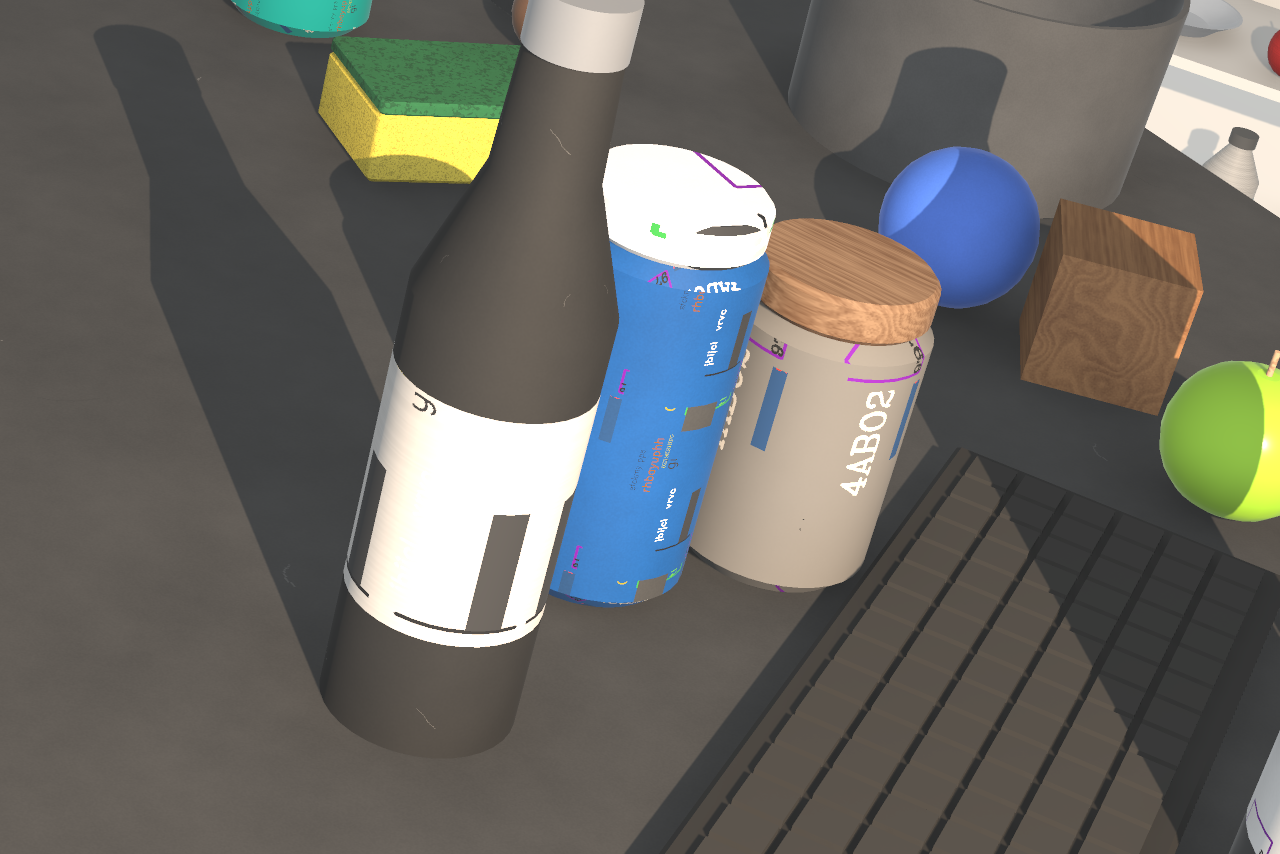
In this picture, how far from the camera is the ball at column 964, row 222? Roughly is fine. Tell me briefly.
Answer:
Approximately 1.2 metres.
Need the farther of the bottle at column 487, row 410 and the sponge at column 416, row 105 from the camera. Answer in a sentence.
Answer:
The farther one is the sponge.
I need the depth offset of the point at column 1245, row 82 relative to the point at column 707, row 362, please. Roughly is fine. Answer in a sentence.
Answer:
The point at column 1245, row 82 is farther by 2.1 metres.
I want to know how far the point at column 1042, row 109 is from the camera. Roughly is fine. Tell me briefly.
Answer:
Close to 1.3 metres.
